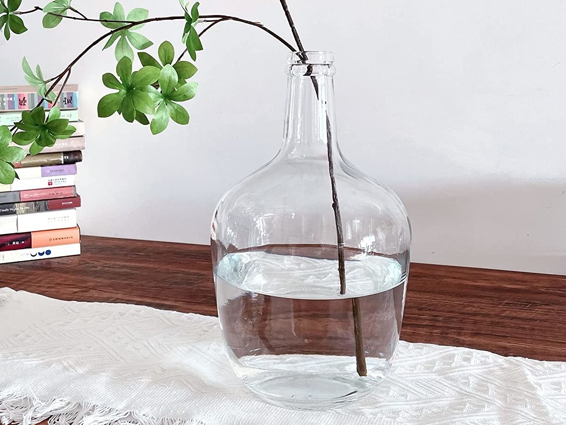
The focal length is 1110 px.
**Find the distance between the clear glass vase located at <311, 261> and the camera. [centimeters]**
I'd estimate 93 cm.

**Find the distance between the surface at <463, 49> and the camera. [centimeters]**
I'd estimate 141 cm.

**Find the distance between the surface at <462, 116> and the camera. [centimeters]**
I'd estimate 142 cm.

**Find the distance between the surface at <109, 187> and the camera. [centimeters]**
I'd estimate 163 cm.

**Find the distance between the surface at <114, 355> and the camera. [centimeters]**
I'd estimate 107 cm.

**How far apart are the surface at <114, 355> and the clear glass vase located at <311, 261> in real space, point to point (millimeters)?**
Looks like 252 mm.

